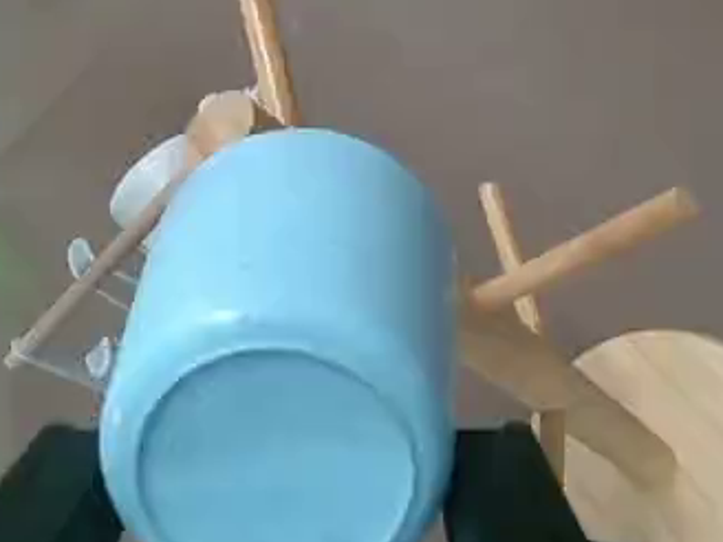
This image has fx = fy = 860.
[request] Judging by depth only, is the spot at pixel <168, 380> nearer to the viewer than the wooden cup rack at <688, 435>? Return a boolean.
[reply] True
